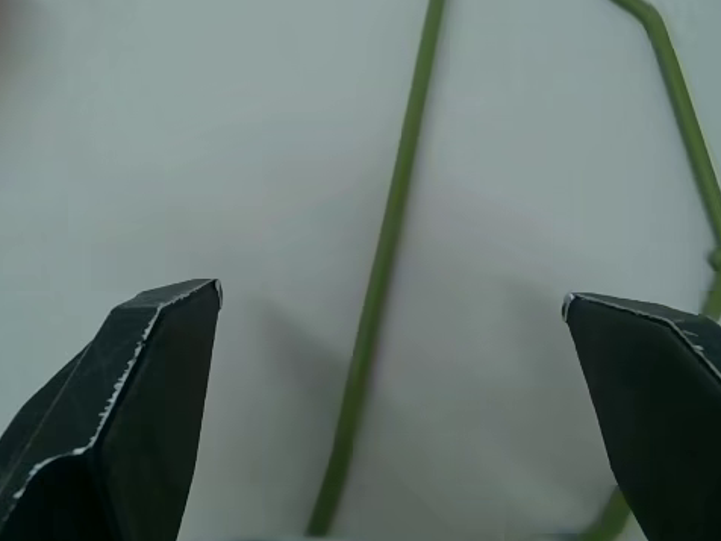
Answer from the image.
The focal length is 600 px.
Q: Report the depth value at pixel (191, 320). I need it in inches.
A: 3.4 inches from the camera.
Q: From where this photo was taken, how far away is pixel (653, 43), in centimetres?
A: Depth: 16.3 centimetres.
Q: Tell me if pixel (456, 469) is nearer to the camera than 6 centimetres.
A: No
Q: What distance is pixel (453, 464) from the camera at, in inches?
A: The depth is 4.9 inches.
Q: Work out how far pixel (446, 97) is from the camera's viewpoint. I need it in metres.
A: Looks like 0.156 metres.
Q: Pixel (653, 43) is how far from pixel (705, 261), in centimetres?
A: Around 6.4 centimetres.
